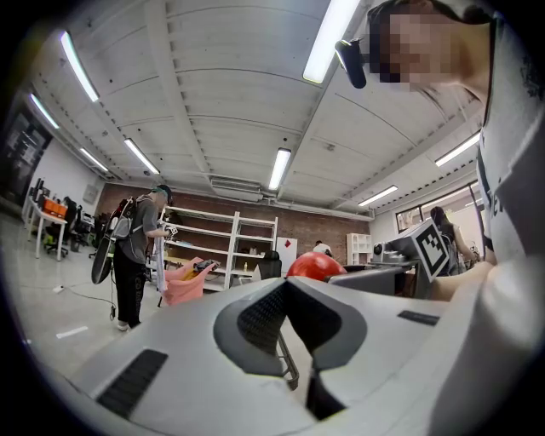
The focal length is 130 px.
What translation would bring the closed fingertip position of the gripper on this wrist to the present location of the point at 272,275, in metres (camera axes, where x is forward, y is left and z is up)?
(1.997, 0.073, -1.005)

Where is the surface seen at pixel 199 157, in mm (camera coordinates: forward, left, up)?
(2141, 1491, 1108)

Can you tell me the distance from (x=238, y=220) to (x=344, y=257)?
3.371m

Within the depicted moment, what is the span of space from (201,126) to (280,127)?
1.233 m

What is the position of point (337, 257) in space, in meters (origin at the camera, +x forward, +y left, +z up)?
(3.626, -1.881, -1.318)

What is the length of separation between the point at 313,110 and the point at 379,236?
171.58 inches

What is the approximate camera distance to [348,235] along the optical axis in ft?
12.315

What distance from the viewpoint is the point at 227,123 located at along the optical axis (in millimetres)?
1586

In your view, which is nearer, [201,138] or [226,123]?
[226,123]

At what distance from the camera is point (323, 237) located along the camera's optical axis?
3744mm

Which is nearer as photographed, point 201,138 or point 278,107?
point 278,107

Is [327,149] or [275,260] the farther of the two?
[275,260]

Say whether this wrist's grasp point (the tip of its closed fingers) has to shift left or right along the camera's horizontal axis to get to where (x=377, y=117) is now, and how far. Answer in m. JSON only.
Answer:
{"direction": "right", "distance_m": 1.317}

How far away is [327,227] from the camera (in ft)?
12.674

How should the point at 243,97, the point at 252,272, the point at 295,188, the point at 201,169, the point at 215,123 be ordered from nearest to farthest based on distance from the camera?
the point at 243,97
the point at 215,123
the point at 201,169
the point at 252,272
the point at 295,188

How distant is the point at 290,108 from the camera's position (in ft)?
4.391

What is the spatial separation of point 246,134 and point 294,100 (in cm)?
90.0

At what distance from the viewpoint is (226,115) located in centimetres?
144.1

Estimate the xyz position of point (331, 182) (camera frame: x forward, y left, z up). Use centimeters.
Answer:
(282.0, -129.0, 76.1)

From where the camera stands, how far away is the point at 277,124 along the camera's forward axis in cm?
159.6

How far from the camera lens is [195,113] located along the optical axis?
1.352 m

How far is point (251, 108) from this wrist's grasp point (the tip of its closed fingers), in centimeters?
193.1

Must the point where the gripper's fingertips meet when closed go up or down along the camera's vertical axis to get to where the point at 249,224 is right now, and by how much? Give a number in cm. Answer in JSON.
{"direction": "down", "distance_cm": 19.5}

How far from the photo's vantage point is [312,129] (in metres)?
1.370

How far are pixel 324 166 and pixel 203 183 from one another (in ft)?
10.530

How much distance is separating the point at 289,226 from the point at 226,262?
1951 millimetres

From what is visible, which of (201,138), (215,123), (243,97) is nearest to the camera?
(243,97)
